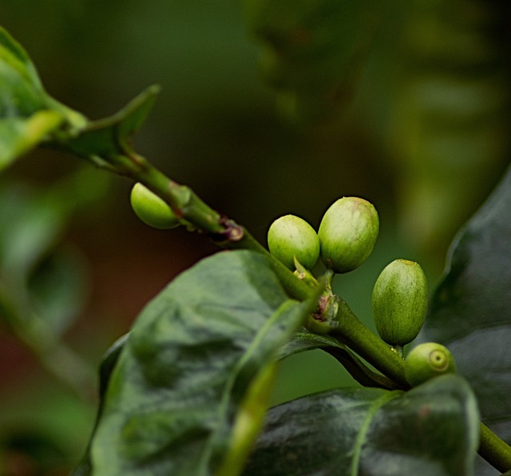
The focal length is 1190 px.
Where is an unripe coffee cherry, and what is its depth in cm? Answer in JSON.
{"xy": [400, 302], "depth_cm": 21.3}
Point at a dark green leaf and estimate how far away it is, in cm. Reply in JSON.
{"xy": [195, 369], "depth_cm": 18.7}
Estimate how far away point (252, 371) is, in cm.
18.4
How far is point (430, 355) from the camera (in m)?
0.196
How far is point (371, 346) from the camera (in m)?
0.202
